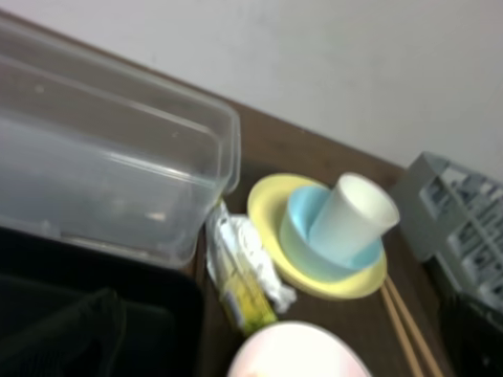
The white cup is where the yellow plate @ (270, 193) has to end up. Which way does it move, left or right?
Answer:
right
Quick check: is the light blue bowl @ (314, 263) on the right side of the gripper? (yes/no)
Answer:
yes
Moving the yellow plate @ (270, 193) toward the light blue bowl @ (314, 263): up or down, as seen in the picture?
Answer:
down
